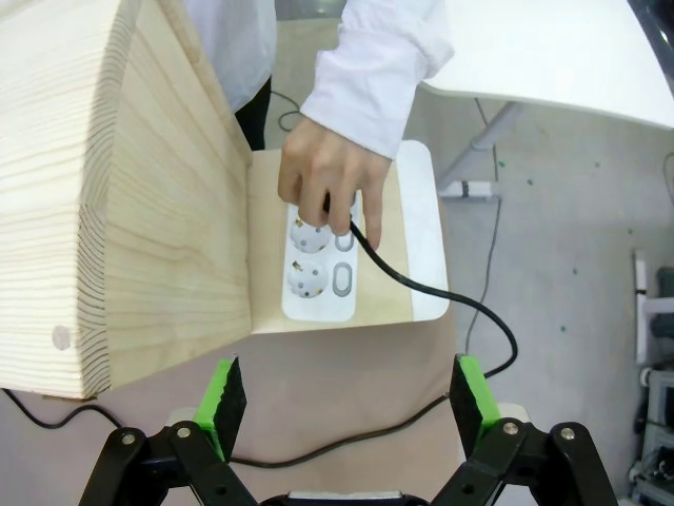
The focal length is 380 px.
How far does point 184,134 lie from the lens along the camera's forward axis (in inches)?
8.09

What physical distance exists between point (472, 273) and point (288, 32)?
4.210ft

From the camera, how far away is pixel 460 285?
1352 mm

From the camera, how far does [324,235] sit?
1.177ft

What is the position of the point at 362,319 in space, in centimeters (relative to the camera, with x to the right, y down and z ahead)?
(2.6, 6.0, 38.9)

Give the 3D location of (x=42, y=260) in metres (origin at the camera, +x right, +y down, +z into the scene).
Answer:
(-0.099, 0.000, 0.101)

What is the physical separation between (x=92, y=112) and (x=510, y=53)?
0.61m

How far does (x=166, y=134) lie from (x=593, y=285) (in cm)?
166.5

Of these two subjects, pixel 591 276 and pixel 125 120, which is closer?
pixel 125 120

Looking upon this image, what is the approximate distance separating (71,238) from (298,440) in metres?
0.39

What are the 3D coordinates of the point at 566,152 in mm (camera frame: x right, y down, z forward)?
(1004, -480, 1426)

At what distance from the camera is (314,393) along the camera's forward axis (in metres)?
0.43

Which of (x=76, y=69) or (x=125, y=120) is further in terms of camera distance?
(x=125, y=120)

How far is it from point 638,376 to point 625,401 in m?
0.13

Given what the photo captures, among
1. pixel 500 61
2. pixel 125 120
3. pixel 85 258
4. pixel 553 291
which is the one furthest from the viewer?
pixel 553 291

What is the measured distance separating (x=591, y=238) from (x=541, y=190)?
0.31m

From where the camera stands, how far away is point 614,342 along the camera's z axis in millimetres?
1329

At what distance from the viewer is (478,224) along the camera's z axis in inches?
54.26

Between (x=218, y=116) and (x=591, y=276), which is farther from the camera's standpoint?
(x=591, y=276)

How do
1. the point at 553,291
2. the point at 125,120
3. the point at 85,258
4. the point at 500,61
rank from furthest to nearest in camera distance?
the point at 553,291, the point at 500,61, the point at 125,120, the point at 85,258

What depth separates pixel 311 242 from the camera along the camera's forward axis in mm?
352

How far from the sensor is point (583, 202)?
1399 millimetres

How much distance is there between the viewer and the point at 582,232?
1382 mm
